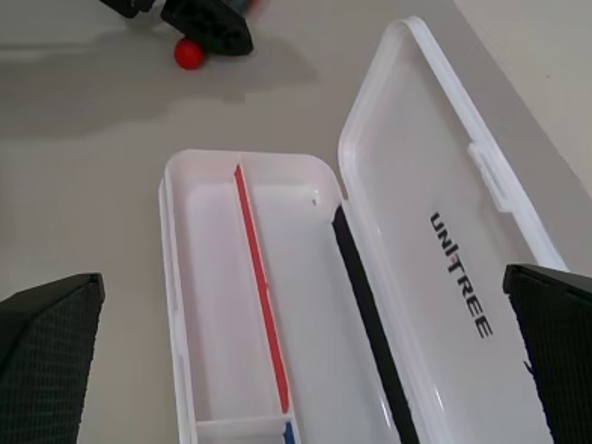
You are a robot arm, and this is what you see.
Estimate the camera's range to the surface at column 547, row 77. Give it in m. -> 0.457 meters
Give me the depth of the surface at column 532, row 244. Give it in m. -> 0.172 meters
depth of the surface at column 80, row 191
Give it in m. -> 0.274 meters
does the camera sit more than 0.4 meters from the surface at column 311, row 312
Answer yes or no. -> No
